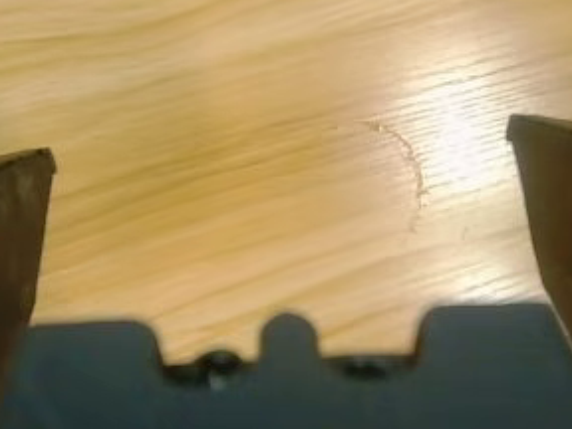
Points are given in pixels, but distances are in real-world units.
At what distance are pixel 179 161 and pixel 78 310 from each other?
0.238ft

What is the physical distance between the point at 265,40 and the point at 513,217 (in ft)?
0.420

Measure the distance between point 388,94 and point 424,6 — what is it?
0.037 metres

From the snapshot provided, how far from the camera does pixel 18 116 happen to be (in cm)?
21.8

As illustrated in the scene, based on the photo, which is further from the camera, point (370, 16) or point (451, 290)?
point (451, 290)

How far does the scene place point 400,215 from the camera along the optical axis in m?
0.246

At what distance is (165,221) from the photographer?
233 millimetres

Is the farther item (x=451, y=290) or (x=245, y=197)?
(x=451, y=290)

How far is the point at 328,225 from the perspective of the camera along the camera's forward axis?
24.3 cm

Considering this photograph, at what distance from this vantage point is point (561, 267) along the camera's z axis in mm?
101

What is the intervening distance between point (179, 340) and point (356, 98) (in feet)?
0.400

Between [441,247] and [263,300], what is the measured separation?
7.8 centimetres

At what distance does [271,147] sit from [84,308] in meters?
0.099

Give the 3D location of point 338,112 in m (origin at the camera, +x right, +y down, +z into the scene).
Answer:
(0.021, -0.041, 0.234)

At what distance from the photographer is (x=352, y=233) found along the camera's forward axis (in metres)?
0.245

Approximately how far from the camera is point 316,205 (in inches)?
9.47

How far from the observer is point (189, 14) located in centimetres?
21.9

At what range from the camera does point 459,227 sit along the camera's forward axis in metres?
0.251

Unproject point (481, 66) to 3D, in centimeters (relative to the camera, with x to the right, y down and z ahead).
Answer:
(7.9, -6.0, 23.8)

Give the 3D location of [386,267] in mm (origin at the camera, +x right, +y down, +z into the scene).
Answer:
(42, 22, 249)
